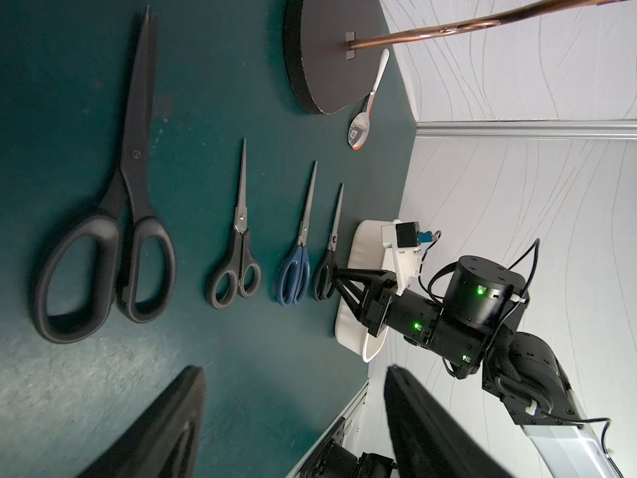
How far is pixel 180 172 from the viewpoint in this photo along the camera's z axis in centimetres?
17.7

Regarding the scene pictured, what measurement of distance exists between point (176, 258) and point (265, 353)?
0.573 ft

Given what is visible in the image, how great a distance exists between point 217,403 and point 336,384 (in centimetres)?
36.5

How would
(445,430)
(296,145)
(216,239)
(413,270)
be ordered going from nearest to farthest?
(445,430) < (216,239) < (296,145) < (413,270)

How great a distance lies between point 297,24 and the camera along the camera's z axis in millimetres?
229

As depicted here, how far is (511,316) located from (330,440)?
1.526ft

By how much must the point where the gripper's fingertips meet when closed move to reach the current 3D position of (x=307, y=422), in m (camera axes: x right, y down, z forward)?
(-0.012, 0.249, 0.376)

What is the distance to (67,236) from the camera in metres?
0.123

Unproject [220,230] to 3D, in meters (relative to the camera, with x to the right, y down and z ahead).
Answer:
(-0.083, -0.007, 0.218)

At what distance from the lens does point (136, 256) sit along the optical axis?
0.153m

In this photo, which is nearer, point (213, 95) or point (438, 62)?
point (213, 95)

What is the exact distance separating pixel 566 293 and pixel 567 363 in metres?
0.146

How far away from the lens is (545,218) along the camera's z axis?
0.699 m

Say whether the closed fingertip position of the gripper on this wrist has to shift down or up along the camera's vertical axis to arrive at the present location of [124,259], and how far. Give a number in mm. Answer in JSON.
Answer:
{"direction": "up", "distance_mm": 36}

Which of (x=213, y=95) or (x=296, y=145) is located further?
(x=296, y=145)

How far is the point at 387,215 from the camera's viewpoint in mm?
680

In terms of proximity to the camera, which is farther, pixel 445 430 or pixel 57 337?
pixel 57 337

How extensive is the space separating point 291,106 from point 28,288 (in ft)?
0.792

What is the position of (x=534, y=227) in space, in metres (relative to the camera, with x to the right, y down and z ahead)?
(0.527, -0.027, 0.705)

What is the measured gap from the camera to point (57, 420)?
0.140m

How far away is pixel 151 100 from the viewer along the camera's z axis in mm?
148

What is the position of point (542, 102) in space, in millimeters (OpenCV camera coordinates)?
(490, -282, 627)

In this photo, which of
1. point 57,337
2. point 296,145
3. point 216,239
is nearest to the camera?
point 57,337

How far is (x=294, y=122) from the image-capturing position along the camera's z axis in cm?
27.9

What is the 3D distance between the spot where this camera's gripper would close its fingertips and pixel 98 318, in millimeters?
123

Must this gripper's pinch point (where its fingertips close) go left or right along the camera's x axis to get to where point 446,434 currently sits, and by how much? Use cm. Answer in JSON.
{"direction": "right", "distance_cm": 3.9}

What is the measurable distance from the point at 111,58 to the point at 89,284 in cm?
11.6
